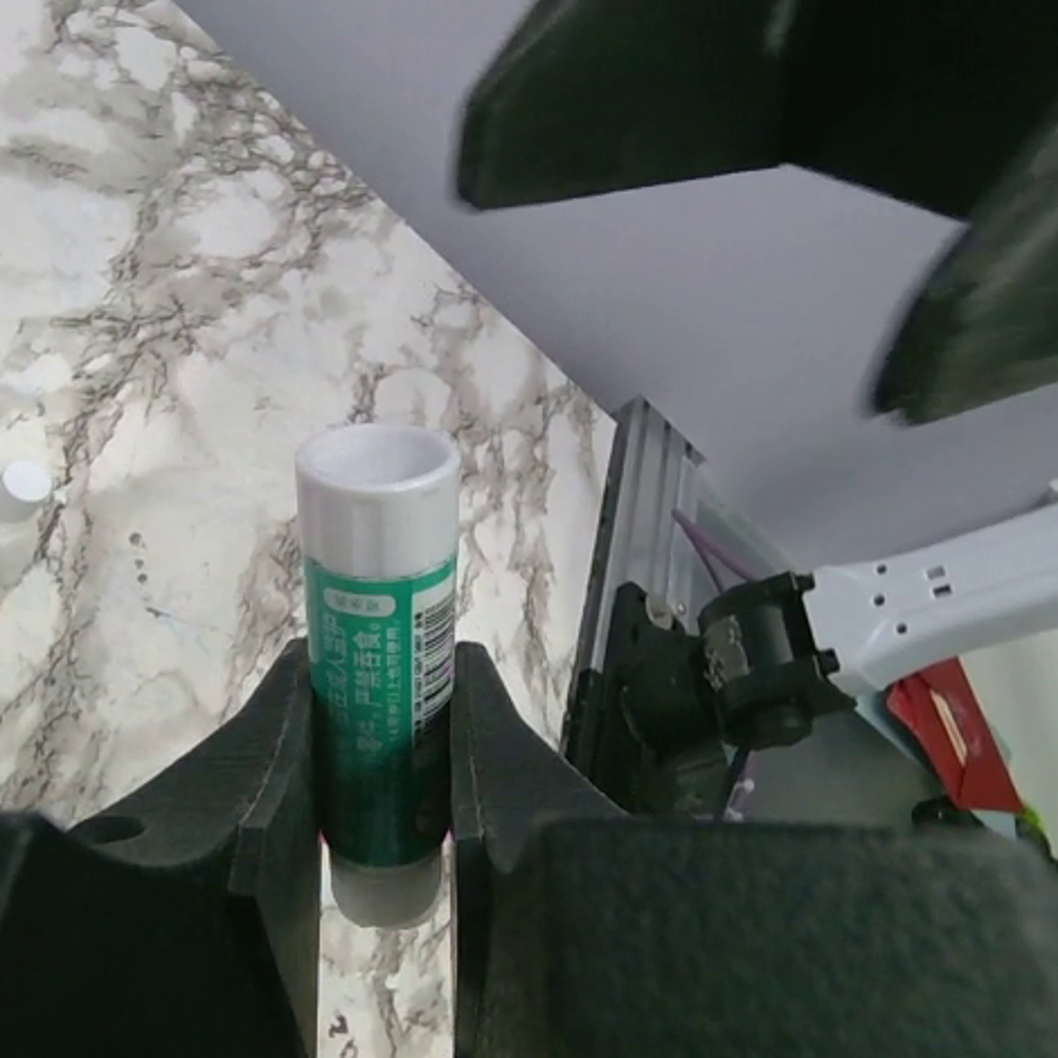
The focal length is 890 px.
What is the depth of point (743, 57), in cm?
12.8
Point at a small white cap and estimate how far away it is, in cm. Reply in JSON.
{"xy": [23, 485], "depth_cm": 36.0}
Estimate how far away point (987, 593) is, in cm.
42.1
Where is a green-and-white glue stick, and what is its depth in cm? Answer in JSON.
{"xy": [377, 485], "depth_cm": 9.6}
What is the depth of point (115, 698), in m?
0.369
